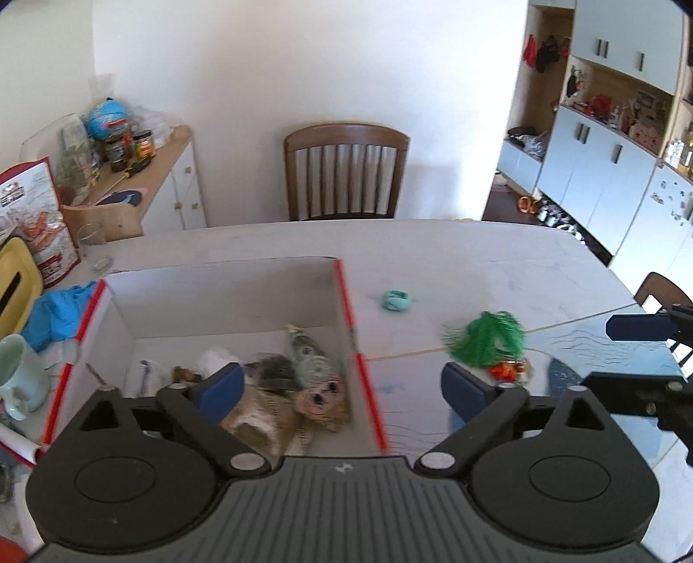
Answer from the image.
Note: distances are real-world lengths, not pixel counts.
The estimated distance from the spot at pixel column 443, row 128 to the spot at pixel column 584, row 310 is 99.4 centimetres.
The estimated distance from the spot at pixel column 421, row 34 to the spot at pixel column 145, row 113 is 100.5 centimetres.
The estimated distance from the spot at pixel column 390, row 197 to the spot at pixel column 538, row 198 is 197.5 centimetres.
